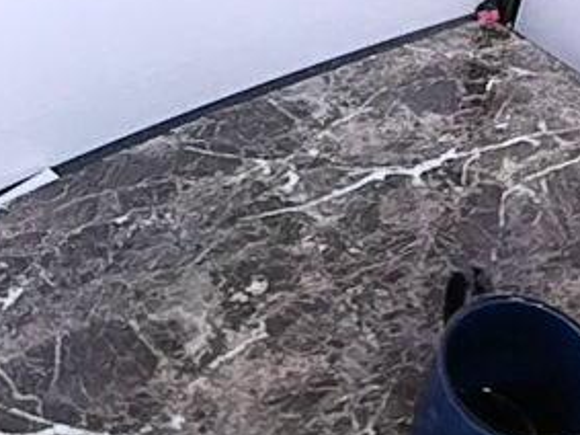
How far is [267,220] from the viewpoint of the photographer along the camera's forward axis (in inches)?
19.45

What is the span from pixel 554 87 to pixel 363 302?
1.173ft

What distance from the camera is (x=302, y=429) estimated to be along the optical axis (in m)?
0.38

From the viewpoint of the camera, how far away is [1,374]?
1.260 ft

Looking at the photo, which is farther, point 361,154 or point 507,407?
point 361,154

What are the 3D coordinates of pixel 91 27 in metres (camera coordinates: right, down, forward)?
(-0.145, -0.142, 0.495)

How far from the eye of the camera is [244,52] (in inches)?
24.05

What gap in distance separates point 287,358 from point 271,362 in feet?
0.04

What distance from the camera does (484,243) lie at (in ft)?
1.63

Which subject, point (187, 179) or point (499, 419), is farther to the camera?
point (187, 179)

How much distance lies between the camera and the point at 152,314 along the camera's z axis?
1.397ft

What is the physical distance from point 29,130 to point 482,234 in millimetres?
347

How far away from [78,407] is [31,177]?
0.23 m

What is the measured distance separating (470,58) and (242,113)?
255 millimetres

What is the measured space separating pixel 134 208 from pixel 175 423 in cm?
17.6

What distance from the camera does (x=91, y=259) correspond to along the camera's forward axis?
1.491ft

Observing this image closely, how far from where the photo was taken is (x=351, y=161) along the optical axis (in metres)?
0.55

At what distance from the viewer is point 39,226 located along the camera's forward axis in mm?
472

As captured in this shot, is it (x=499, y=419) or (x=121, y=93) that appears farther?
(x=121, y=93)

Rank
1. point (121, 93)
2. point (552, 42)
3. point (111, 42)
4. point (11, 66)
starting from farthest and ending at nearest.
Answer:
point (552, 42) → point (121, 93) → point (111, 42) → point (11, 66)

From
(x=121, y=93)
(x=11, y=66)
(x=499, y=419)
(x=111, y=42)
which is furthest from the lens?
(x=121, y=93)

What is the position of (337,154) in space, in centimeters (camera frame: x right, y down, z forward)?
(3.7, -4.9, 55.2)

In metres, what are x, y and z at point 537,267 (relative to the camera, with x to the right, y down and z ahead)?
(0.178, 0.034, 0.483)
